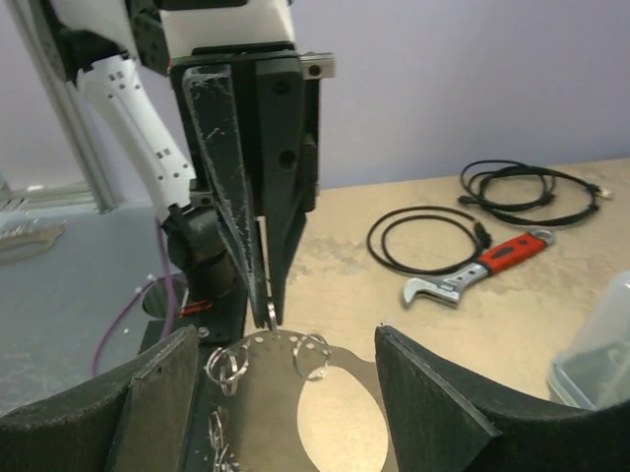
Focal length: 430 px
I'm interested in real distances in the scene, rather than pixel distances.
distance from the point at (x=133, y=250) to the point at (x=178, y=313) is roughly 7.8 in
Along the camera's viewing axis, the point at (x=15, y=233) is 30.1 in out.
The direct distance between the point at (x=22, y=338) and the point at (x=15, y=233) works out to 11.9 in.
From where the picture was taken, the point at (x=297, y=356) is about 19.6 in away.
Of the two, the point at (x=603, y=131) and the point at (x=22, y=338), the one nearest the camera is the point at (x=22, y=338).
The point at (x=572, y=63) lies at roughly 28.6 in from the camera.
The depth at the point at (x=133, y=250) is 27.4 in.
